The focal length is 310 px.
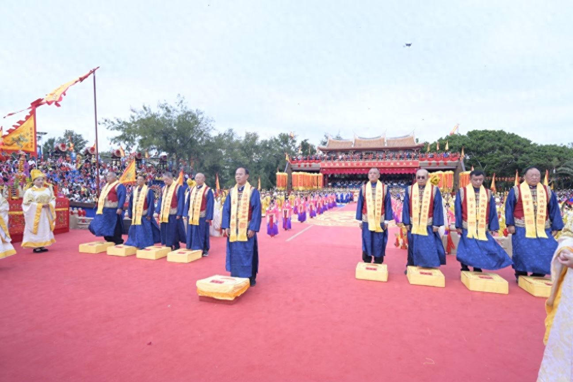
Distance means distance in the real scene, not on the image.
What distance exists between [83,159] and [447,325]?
2129cm

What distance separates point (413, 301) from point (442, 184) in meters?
27.1

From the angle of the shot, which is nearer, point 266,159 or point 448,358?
point 448,358

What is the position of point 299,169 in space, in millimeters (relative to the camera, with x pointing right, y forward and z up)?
(1332, 31672, 2190)

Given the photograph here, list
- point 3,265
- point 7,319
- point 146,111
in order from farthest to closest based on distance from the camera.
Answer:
point 146,111
point 3,265
point 7,319

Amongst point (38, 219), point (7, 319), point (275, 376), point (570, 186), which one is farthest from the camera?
point (570, 186)

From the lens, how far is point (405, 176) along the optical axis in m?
32.1

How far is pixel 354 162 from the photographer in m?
30.3

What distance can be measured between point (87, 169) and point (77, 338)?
743 inches

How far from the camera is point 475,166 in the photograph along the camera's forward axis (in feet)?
108

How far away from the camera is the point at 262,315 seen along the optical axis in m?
3.06

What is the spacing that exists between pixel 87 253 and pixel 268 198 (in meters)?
8.31

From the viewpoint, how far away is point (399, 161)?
29.3 metres

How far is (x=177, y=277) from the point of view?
14.1 feet

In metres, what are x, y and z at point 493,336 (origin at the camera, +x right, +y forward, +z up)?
(1.79, 2.68, -1.25)

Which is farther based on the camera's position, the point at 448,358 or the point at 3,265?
the point at 3,265

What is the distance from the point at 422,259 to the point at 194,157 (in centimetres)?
2276

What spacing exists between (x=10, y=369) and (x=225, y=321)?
5.05 feet

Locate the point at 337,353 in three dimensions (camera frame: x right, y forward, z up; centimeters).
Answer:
(39, 238, -125)

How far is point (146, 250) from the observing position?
5.42 m

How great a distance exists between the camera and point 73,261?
516 centimetres

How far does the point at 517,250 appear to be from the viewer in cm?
411

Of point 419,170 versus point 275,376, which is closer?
point 275,376
